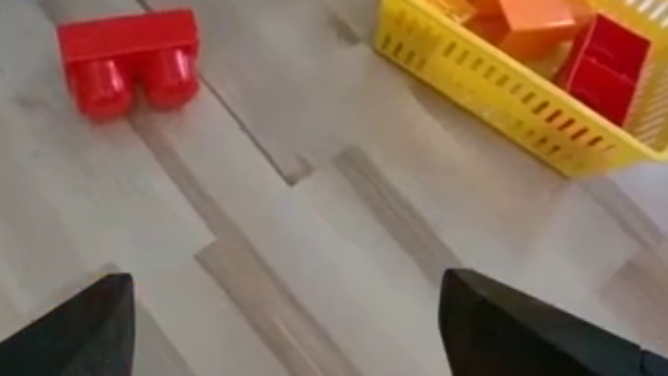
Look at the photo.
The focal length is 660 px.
Relative to the camera, the surface at (418, 340) sits at a depth of 11.9 inches.
Looking at the surface at (378, 174) and the surface at (267, 352), the one further back is the surface at (378, 174).
Between the surface at (356, 261) and the surface at (497, 43), the greater distance from the camera belongs to the surface at (497, 43).
The surface at (378, 174) and the surface at (267, 352) sit about 4.1 inches from each other.
